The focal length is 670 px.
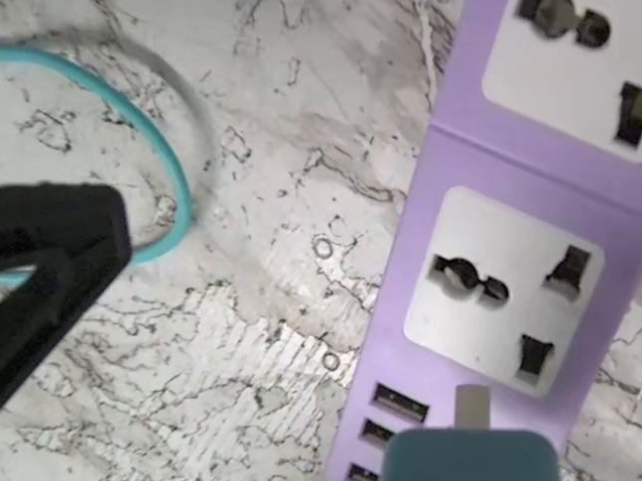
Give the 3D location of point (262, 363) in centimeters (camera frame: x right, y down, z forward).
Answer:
(-1.5, 3.4, 19.9)

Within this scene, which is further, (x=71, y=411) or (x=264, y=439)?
(x=71, y=411)

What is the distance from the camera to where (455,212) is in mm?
125

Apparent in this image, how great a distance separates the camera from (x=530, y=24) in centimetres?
11.1

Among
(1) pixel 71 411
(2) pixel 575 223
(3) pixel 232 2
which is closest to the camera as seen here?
(2) pixel 575 223

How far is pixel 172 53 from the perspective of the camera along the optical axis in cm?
18.7

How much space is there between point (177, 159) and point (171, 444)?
0.282 ft

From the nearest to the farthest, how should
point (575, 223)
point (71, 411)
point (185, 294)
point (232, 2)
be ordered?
point (575, 223) → point (232, 2) → point (185, 294) → point (71, 411)

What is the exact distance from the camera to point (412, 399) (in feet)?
0.475

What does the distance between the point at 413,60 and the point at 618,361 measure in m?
0.084

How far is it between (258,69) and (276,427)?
0.095 meters

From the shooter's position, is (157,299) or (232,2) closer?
(232,2)

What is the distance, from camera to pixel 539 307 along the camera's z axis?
0.405ft

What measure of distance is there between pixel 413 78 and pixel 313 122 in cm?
2.8

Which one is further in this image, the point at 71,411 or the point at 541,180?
the point at 71,411

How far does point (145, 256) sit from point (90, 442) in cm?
7.3

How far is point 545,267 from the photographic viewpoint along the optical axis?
121 mm

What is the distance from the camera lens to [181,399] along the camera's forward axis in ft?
0.705

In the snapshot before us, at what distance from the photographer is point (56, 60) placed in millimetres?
193

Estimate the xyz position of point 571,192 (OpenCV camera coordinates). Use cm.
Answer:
(4.5, -0.8, 11.5)

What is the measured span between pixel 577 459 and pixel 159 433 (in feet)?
0.431

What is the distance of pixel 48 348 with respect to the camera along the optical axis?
0.371ft

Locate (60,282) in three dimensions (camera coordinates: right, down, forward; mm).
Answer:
(-40, 7, 118)
